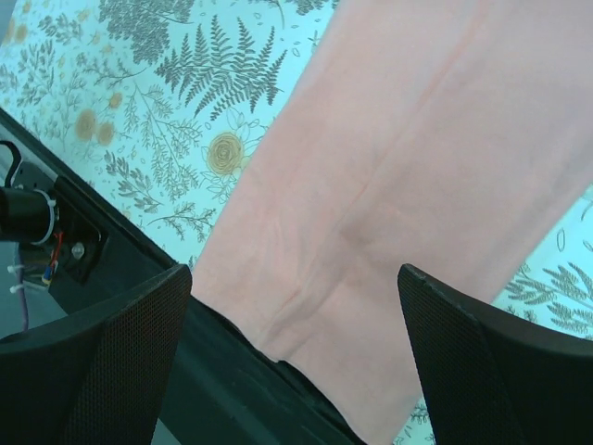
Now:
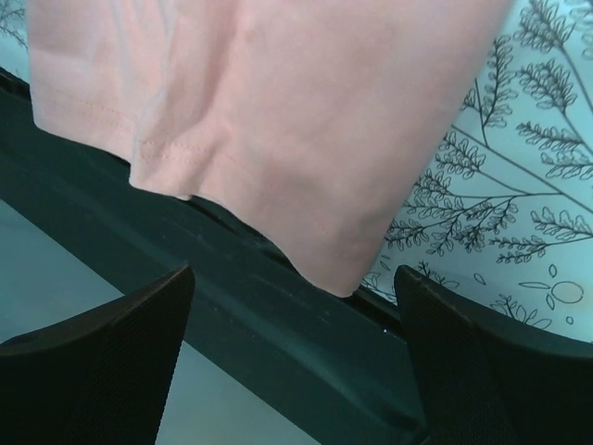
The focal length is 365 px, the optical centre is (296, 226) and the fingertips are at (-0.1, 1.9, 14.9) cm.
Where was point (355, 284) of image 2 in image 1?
[389, 442]
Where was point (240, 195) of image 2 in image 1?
[319, 367]
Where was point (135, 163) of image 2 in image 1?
[262, 335]
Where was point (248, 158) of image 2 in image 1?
[332, 345]
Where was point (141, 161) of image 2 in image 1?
[266, 334]
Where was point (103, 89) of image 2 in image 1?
[241, 281]
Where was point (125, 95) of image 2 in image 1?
[253, 287]
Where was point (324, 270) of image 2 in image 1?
[371, 428]
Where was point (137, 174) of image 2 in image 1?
[261, 341]
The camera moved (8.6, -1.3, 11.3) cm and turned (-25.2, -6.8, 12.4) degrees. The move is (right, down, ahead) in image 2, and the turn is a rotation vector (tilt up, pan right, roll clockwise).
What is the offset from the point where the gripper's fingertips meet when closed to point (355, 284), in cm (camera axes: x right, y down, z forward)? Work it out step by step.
Match in image 1: (389, 442)
Lens distortion: small
Without the rotation = (389, 442) rotated by (25.2, 6.8, -12.4) degrees = (446, 240)
Disparity in x = 446 - 355 = 91 px
Pixels from centre = 446 - 296 = 150 px
Depth = (focal length · move right - pixels from centre · move ahead) / disparity = (365 · 8.6 - 150 · 11.3) / 91 = (3139 - 1695) / 91 = 1444 / 91 = 15.9 cm
Right of the camera = (x - centre x) · depth / focal length = (355 - 296) · 15.9 / 365 = 2.6 cm
Down from the camera = (y - centre y) · depth / focal length = (284 - 226) · 15.9 / 365 = 2.5 cm
From the fingertips = (right, down, depth) - fingertips = (2.6, 2.5, 15.9) - (-0.1, 1.9, 14.9) = (2.7, 0.6, 1.0) cm
Between the fingers? maybe
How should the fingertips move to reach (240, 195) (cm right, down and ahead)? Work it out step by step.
Match in image 1: (319, 367)
Lens distortion: small
Without the rotation = (319, 367) rotated by (25.2, 6.8, -12.4) degrees = (372, 190)
Disparity in x = 372 - 240 = 132 px
Pixels from centre = 372 - 296 = 76 px
Depth = (focal length · move right - pixels from centre · move ahead) / disparity = (365 · 8.6 - 76 · 11.3) / 132 = (3139 - 858.8) / 132 = 2280.2 / 132 = 17.3 cm
Right of the camera = (x - centre x) · depth / focal length = (240 - 296) · 17.3 / 365 = -2.7 cm
Down from the camera = (y - centre y) · depth / focal length = (195 - 226) · 17.3 / 365 = -1.5 cm
From the fingertips = (right, down, depth) - fingertips = (-2.7, -1.5, 17.3) - (-0.1, 1.9, 14.9) = (-2.6, -3.4, 2.4) cm
Between the fingers? no
